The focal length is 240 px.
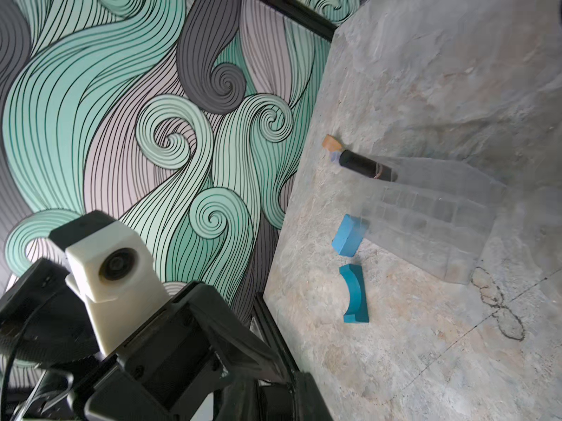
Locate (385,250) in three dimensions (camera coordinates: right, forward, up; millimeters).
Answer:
(139, 324, -50)

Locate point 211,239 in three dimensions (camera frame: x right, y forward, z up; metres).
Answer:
(-0.186, 0.621, -0.070)

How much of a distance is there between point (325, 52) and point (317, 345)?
2.129ft

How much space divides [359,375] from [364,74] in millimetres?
445

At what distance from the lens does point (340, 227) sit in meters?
0.393

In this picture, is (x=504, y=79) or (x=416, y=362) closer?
(x=504, y=79)

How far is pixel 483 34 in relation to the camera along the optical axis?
0.256 metres

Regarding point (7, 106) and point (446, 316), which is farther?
point (7, 106)

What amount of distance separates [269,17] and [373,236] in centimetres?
54.6

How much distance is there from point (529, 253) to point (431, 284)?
0.086 metres

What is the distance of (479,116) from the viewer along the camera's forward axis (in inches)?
9.78

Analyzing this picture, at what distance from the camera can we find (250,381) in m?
0.078

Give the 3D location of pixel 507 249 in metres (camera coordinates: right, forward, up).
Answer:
(0.195, 0.214, -0.032)

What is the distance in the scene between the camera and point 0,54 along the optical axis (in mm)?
409

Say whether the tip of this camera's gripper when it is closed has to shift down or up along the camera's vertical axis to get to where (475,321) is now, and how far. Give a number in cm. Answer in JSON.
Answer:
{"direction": "down", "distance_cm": 4.6}

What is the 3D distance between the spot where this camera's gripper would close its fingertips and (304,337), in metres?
0.415

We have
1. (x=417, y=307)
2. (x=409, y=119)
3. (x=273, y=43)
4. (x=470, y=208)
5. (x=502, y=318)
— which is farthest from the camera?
(x=273, y=43)

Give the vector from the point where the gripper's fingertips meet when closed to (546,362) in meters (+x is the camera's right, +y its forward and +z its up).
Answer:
(0.201, 0.090, -0.056)

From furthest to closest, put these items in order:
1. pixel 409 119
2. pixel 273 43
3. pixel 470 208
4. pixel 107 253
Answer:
pixel 273 43, pixel 409 119, pixel 470 208, pixel 107 253

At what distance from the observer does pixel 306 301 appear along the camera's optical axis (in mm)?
479

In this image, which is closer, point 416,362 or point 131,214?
point 416,362

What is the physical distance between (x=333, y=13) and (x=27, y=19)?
2.037ft

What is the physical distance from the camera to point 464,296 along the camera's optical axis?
23.7cm

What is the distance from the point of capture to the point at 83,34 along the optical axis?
44.8 cm

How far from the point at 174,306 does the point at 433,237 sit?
0.268 metres

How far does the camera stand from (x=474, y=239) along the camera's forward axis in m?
0.237

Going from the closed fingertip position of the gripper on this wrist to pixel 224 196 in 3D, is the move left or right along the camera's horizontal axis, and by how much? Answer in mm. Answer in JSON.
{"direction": "left", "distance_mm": 145}
